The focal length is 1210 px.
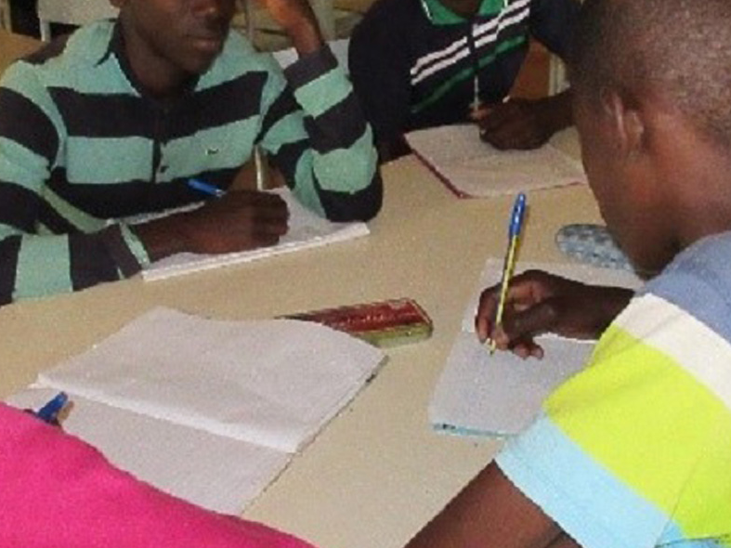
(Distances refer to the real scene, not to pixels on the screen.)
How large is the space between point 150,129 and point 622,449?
127 centimetres

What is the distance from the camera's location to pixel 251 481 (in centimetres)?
118

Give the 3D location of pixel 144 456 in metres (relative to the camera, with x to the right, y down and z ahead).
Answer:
(-0.22, 0.18, 1.22)

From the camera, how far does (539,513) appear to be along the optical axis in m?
0.86

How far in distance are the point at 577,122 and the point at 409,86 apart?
1440 millimetres

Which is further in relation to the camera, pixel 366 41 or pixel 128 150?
pixel 366 41

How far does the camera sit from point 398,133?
2.44m

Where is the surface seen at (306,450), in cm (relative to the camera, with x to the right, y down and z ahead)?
(-6, 18, 124)

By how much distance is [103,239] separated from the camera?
65.8 inches

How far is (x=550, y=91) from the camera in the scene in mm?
3140

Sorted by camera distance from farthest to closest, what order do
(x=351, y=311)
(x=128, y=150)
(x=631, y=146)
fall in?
(x=128, y=150), (x=351, y=311), (x=631, y=146)

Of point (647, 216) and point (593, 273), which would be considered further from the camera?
point (593, 273)

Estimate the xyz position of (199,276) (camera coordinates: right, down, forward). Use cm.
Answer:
(-23, 0, 165)

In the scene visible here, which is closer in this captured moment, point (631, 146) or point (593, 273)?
point (631, 146)

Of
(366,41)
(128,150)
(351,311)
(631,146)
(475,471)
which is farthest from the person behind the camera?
(366,41)

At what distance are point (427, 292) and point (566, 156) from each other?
23.2 inches

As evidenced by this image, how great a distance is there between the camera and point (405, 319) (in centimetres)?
149

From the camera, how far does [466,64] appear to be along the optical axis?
8.18 feet

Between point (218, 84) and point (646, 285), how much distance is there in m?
1.23

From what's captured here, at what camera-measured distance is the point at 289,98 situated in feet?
6.72

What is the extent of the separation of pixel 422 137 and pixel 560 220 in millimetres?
422

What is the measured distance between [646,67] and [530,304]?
523mm

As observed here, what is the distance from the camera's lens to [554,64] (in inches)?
115
